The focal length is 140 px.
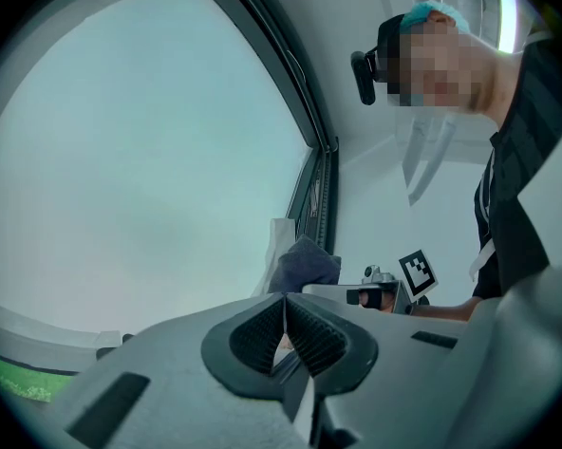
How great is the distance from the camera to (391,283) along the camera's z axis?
14.8cm

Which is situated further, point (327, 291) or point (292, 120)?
point (292, 120)

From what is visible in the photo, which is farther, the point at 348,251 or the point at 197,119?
the point at 348,251

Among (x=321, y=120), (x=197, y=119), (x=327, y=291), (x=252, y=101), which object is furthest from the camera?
(x=321, y=120)

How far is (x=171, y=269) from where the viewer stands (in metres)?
0.227

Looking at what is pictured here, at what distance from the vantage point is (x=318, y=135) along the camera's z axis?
1.586ft

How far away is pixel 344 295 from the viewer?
0.525 ft

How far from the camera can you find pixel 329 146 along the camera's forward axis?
534 millimetres

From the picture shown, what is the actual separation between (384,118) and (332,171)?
348mm

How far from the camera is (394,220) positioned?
0.398 m

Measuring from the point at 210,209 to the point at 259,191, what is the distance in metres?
0.158

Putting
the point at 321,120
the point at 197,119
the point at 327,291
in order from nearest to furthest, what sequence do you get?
1. the point at 327,291
2. the point at 197,119
3. the point at 321,120

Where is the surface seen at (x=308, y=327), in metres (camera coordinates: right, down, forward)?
(0.016, 0.064, 0.076)

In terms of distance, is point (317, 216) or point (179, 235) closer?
point (179, 235)

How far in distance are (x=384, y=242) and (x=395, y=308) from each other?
33.4 cm

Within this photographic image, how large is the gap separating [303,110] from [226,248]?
510mm

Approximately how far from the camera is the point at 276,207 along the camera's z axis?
47.8 centimetres

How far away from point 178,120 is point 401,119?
77.8cm

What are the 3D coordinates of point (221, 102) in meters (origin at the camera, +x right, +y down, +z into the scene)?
(-0.128, -0.263, 0.239)

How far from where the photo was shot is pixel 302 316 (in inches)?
3.22

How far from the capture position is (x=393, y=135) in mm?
482

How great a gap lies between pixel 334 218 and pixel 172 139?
50.2 centimetres

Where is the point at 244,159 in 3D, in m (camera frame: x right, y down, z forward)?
(-0.091, -0.161, 0.333)
